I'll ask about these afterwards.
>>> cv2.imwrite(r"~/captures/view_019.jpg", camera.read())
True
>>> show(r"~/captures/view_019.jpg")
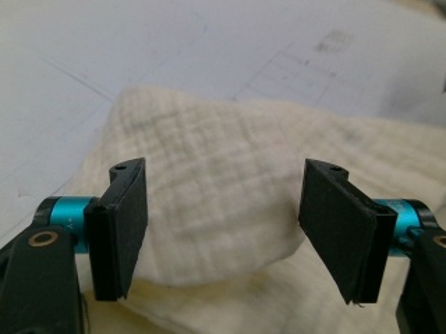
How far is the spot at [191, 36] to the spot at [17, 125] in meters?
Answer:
0.151 m.
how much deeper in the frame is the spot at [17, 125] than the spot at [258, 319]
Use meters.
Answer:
0.060 m.
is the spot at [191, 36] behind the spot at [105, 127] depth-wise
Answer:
Yes.
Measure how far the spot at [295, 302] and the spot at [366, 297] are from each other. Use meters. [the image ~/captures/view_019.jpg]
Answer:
0.043 m.
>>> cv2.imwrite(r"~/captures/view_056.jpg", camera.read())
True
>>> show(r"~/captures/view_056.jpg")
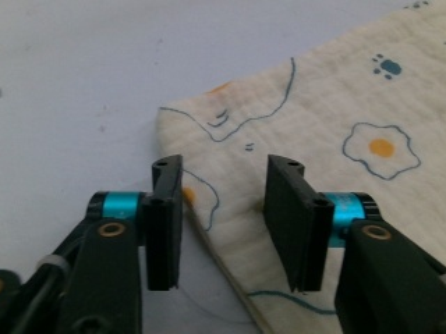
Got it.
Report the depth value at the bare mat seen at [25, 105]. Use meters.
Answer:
0.134 m.
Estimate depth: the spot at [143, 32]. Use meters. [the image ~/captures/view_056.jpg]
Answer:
0.165 m.
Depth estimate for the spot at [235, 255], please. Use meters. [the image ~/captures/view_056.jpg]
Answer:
0.099 m.
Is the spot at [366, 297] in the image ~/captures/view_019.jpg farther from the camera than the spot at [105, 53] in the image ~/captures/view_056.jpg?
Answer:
No.
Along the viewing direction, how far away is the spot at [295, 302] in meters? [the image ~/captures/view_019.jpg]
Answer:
0.111 m.
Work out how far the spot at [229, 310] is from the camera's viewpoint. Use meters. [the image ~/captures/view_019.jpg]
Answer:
0.101 m.
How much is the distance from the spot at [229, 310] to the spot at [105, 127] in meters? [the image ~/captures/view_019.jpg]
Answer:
0.122 m.
